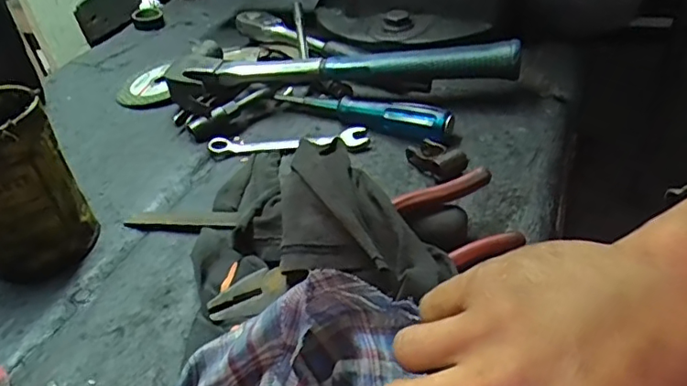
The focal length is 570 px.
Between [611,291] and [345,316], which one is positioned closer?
[611,291]

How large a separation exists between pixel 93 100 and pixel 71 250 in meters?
0.272

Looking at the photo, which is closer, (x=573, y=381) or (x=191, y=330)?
(x=573, y=381)

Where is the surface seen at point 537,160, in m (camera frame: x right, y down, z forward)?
(0.152, -0.026, 0.448)

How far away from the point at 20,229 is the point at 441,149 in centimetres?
30.7

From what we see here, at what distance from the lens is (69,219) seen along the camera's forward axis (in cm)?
39.5

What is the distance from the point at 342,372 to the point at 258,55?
0.436 m

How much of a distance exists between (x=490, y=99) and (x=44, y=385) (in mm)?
418

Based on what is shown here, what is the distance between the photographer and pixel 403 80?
0.527 meters

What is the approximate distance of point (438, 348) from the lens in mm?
231

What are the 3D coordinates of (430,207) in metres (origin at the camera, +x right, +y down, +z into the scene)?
(0.058, 0.009, 0.379)

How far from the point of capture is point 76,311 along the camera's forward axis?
37.4cm

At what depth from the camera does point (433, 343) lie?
9.16 inches

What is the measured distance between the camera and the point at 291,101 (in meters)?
0.554

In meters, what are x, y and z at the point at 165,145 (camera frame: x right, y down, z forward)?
(-0.165, -0.044, 0.527)

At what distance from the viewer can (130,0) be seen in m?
0.820

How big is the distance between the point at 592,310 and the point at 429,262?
0.135 meters

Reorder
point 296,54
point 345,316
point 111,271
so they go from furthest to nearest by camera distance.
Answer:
point 296,54 > point 111,271 > point 345,316

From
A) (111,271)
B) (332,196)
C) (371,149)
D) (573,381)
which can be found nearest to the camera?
(573,381)

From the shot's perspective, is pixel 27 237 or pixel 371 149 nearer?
pixel 27 237

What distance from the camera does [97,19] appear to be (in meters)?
0.767

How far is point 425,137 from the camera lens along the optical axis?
472mm

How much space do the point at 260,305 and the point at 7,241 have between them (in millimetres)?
178
